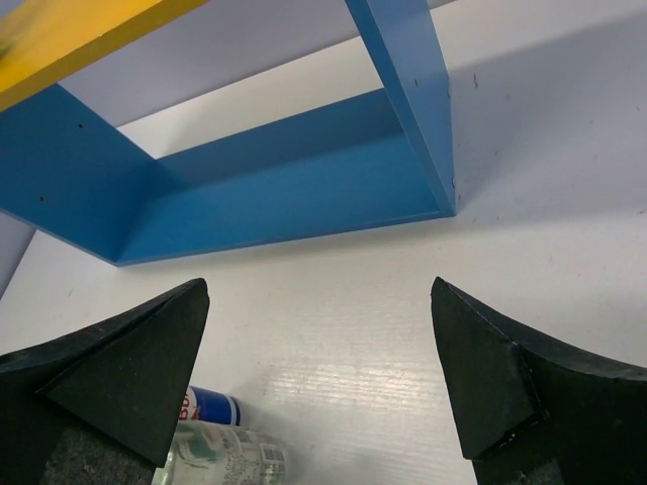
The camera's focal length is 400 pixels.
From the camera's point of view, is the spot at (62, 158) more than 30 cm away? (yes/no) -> yes
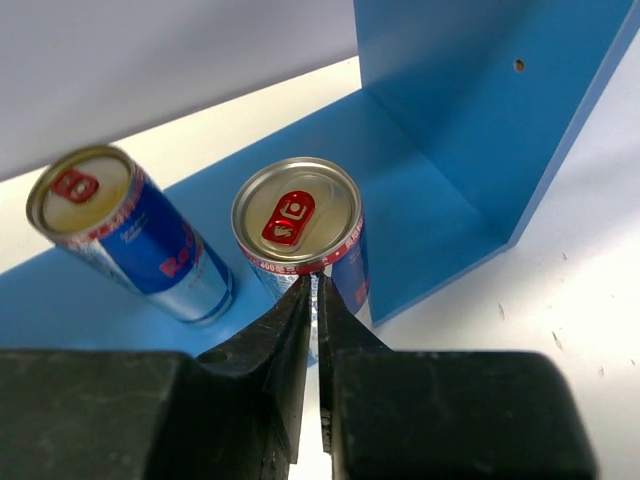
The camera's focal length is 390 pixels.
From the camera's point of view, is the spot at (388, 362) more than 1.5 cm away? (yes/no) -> yes
